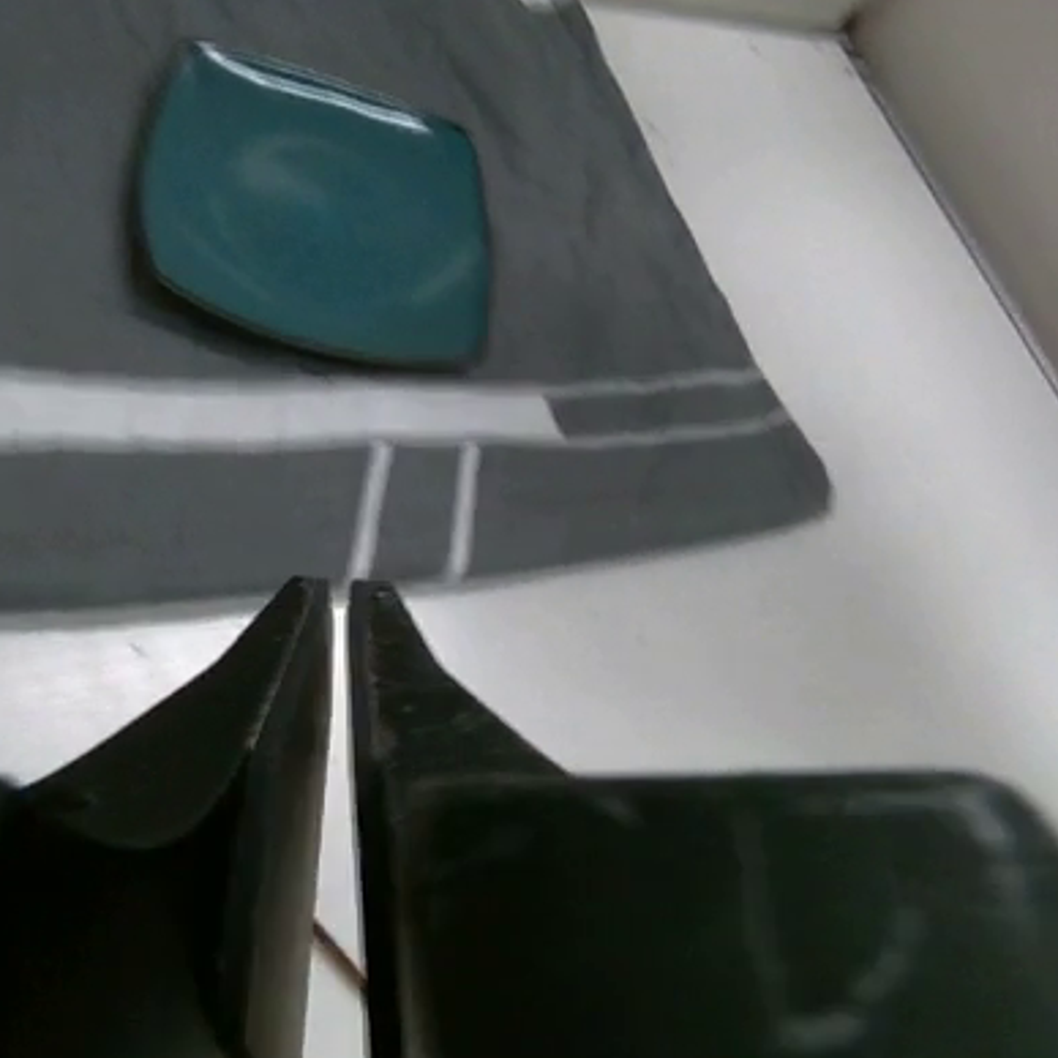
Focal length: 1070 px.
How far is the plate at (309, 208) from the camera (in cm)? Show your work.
Physical size ≈ 18.2 cm
Opposite edges: (146, 157), (488, 271)
Apparent size = √((488 − 146)² + (271 − 157)²) = 360 px
Distance from the camera = focal length × physical size ÷ apparent size = 1070 × 18.2 ÷ 360 = 54.1 cm
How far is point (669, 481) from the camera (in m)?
0.560
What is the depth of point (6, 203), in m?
0.480
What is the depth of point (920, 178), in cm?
83.0
